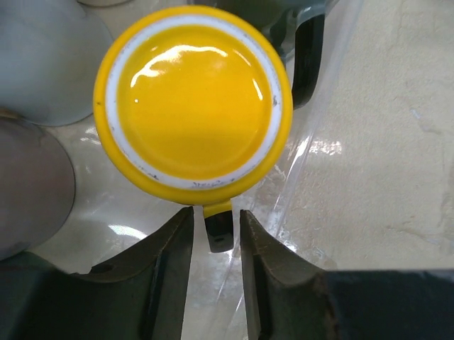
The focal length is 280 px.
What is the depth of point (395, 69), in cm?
20.6
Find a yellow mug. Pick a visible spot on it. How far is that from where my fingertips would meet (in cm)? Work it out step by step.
Where the fingertips would meet: at (216, 217), depth ~ 14.8 cm
Yellow mug: at (193, 99), depth ~ 11.0 cm
Forward = object depth - fingertip depth = 11.0 - 14.8 = -3.8 cm
Right of the fingertips ~ -0.7 cm
Down from the fingertips ~ -5.3 cm
Total distance = sqrt(forward**2 + right**2 + down**2) = sqrt((-3.8)**2 + (-0.7)**2 + (-5.3)**2) = 6.6 cm
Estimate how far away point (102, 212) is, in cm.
19.2
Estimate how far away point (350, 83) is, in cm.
20.4
